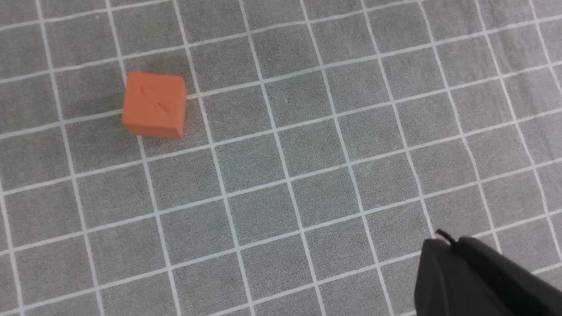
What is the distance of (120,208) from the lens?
29.8cm

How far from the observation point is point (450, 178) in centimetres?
33.8

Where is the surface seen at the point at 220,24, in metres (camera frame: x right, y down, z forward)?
(-0.047, -0.102, 0.334)

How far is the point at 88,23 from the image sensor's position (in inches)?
12.60

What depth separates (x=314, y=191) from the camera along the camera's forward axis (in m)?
0.320

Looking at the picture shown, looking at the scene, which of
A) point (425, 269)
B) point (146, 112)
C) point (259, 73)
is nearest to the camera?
point (425, 269)

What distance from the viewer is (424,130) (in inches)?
13.52

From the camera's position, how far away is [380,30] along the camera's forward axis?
0.355 m

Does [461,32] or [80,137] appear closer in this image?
[80,137]

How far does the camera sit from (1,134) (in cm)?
29.7

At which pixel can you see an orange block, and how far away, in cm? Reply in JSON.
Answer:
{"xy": [154, 105], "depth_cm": 28.1}

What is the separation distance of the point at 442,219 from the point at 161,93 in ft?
0.739

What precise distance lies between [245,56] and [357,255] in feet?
0.562

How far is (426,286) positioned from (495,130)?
0.937 feet

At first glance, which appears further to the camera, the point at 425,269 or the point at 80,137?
the point at 80,137

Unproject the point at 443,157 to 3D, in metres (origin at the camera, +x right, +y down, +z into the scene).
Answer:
(0.128, 0.000, 0.341)

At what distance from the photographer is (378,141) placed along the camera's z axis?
1.101ft

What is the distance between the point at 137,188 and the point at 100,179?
25 mm
